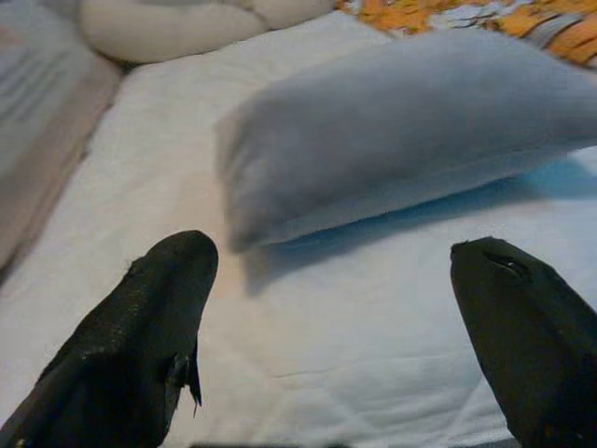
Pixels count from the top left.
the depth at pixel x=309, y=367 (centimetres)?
33.4 cm
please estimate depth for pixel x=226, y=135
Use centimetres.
38.3 cm
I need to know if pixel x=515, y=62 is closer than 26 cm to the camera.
No
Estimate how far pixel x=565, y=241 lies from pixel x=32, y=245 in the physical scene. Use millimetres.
670 mm
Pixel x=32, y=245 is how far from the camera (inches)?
21.4 in
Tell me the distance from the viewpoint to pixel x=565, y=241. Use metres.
0.370 m
